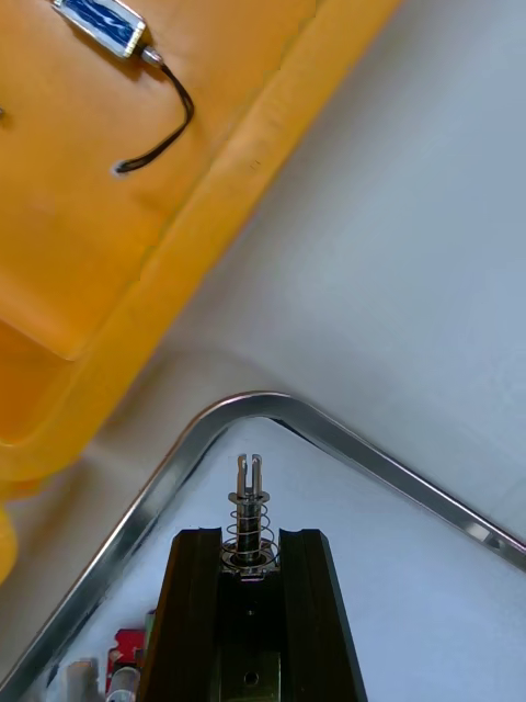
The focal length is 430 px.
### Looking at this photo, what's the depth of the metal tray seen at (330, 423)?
18.5 cm.

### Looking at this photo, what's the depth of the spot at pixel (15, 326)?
19.1 cm.

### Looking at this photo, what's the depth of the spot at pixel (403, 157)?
18.8 cm.

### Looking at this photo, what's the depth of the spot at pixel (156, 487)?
18.9 cm.

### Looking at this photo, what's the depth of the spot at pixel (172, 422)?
21.1 cm.

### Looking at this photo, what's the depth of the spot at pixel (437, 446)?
22.8 cm.

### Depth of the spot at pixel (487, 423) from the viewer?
22.8 cm.

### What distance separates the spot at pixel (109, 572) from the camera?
20.2 cm.

